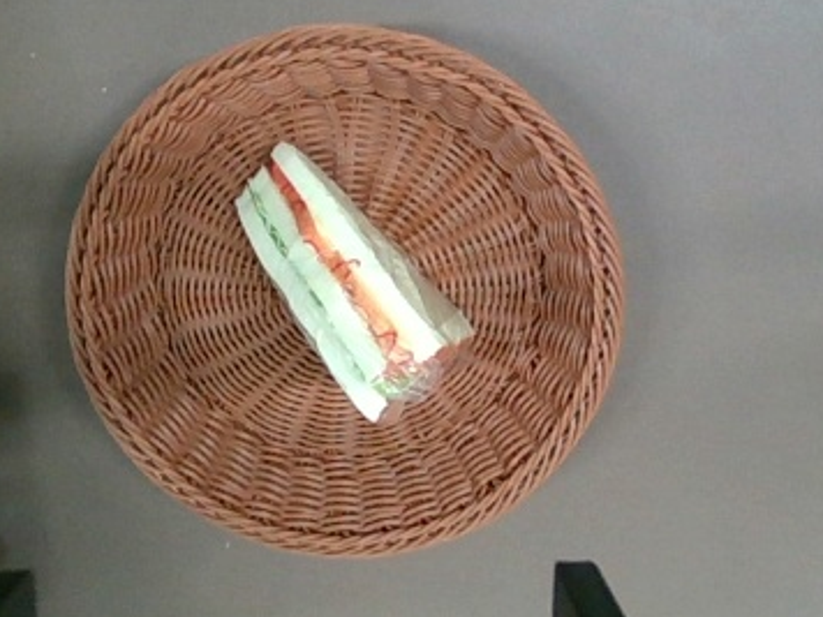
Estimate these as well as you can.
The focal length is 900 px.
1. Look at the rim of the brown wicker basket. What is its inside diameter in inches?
10.7 inches
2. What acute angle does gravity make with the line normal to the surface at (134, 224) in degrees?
61 deg
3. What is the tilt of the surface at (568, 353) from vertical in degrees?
27 deg
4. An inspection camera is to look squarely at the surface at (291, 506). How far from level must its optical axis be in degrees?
33 deg
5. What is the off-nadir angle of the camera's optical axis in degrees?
19 deg
